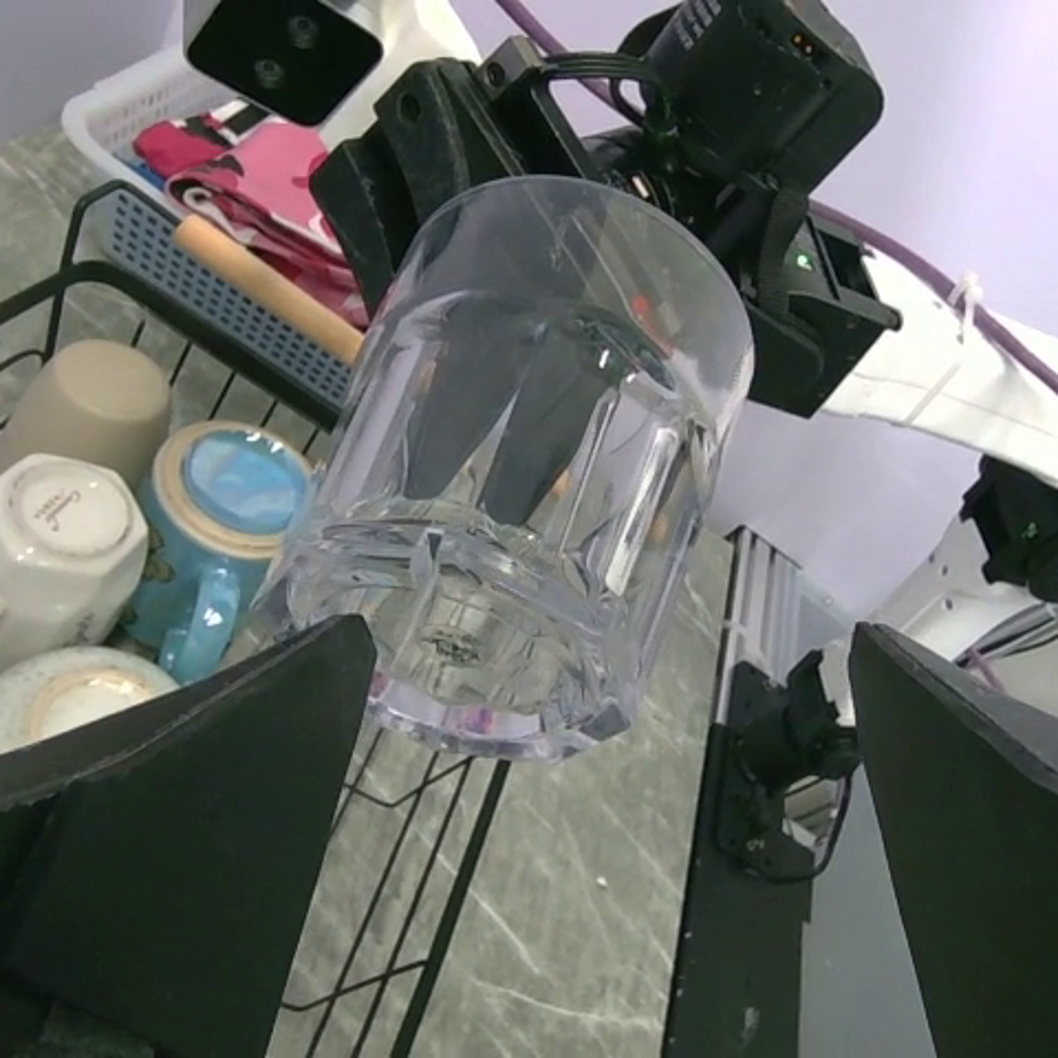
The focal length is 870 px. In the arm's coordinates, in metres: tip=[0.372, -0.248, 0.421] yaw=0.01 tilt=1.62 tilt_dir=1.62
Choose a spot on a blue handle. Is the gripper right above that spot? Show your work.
Blue handle: at (195, 649)
Where the gripper would land: (606, 637)
Error right in the image ≈ -0.043 m
Error up in the image ≈ 0.148 m
Image right, in the arm's axes = (cos(yaw), sin(yaw)) = (cos(0.01), sin(0.01)) = (1.000, 0.010)
Image up, in the arm's axes = (-sin(yaw), cos(yaw)) = (-0.010, 1.000)
Move = error right * image right + error up * image up = -0.043 * (1.000, 0.010) + 0.148 * (-0.010, 1.000) = (-0.044, 0.148) m
Goal = tip + move = (0.372, -0.248) + (-0.044, 0.148) = (0.328, -0.100) m
Distance to move = sqrt((-0.044)^2 + 0.148^2) = 0.154 m
Lined up (within 0.02 m)? 0.154 >= 0.02, so no
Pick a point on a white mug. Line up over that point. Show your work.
White mug: at (42, 552)
Where the gripper would land: (606, 637)
Error right in the image ≈ -0.115 m
Error up in the image ≈ 0.148 m
Image right, in the arm's axes = (cos(yaw), sin(yaw)) = (cos(0.01), sin(0.01)) = (1.000, 0.010)
Image up, in the arm's axes = (-sin(yaw), cos(yaw)) = (-0.010, 1.000)
Move = error right * image right + error up * image up = -0.115 * (1.000, 0.010) + 0.148 * (-0.010, 1.000) = (-0.116, 0.147) m
Goal = tip + move = (0.372, -0.248) + (-0.116, 0.147) = (0.256, -0.101) m
Distance to move = sqrt((-0.116)^2 + 0.147^2) = 0.187 m
Lined up already (within 0.02 m)? 0.187 >= 0.02, so no
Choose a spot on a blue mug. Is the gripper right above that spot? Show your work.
Blue mug: at (225, 490)
Where the gripper would land: (606, 637)
Error right in the image ≈ -0.061 m
Error up in the image ≈ 0.215 m
Image right, in the arm's axes = (cos(yaw), sin(yaw)) = (cos(0.01), sin(0.01)) = (1.000, 0.010)
Image up, in the arm's axes = (-sin(yaw), cos(yaw)) = (-0.010, 1.000)
Move = error right * image right + error up * image up = -0.061 * (1.000, 0.010) + 0.215 * (-0.010, 1.000) = (-0.063, 0.214) m
Goal = tip + move = (0.372, -0.248) + (-0.063, 0.214) = (0.309, -0.034) m
Distance to move = sqrt((-0.063)^2 + 0.214^2) = 0.223 m
Lined up (within 0.02 m)? 0.223 >= 0.02, so no
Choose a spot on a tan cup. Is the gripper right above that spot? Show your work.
Tan cup: at (98, 406)
Where the gripper would land: (606, 637)
Error right in the image ≈ -0.129 m
Error up in the image ≈ 0.237 m
Image right, in the arm's axes = (cos(yaw), sin(yaw)) = (cos(0.01), sin(0.01)) = (1.000, 0.010)
Image up, in the arm's axes = (-sin(yaw), cos(yaw)) = (-0.010, 1.000)
Move = error right * image right + error up * image up = -0.129 * (1.000, 0.010) + 0.237 * (-0.010, 1.000) = (-0.131, 0.236) m
Goal = tip + move = (0.372, -0.248) + (-0.131, 0.236) = (0.241, -0.012) m
Distance to move = sqrt((-0.131)^2 + 0.236^2) = 0.270 m
Lined up (within 0.02 m)? 0.270 >= 0.02, so no
